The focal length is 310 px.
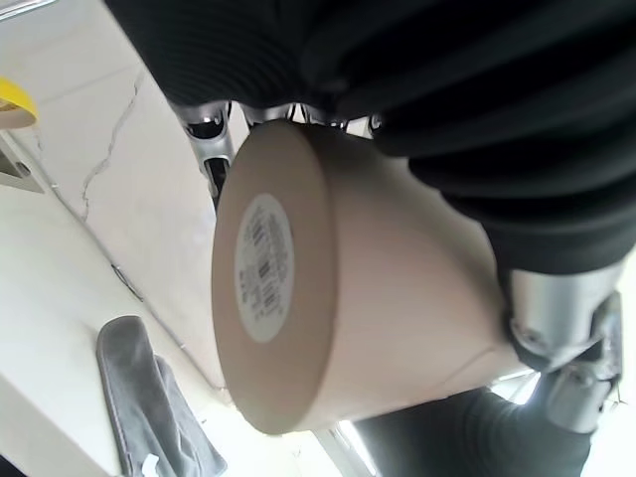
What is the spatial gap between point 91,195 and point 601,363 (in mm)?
853

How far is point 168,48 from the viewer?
6.6 centimetres

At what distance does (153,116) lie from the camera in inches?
27.89

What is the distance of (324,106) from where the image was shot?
0.086m

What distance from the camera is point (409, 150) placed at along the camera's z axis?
0.060m

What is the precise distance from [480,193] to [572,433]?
11.7 cm

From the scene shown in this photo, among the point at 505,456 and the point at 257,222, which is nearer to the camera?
the point at 257,222

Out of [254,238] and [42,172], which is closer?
[254,238]

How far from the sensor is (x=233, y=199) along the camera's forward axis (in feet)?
0.342

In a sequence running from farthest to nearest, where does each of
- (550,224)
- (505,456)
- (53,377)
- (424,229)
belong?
1. (53,377)
2. (505,456)
3. (424,229)
4. (550,224)

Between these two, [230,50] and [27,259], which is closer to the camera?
[230,50]

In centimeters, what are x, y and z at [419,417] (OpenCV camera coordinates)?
(5.0, 8.5, 16.2)

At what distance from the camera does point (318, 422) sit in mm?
79

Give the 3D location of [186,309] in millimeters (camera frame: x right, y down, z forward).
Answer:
(-357, 139, 793)

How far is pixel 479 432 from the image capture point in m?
0.147

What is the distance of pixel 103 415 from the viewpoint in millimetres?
309

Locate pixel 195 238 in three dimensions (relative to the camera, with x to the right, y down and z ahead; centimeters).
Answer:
(-33.0, -4.5, 78.2)

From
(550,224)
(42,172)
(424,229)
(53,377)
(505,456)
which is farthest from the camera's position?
(42,172)

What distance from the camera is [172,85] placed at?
0.079 meters

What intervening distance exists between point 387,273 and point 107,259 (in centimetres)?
81.4

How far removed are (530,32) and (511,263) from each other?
0.162 ft

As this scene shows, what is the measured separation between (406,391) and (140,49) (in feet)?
0.349

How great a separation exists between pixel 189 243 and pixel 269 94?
773 mm
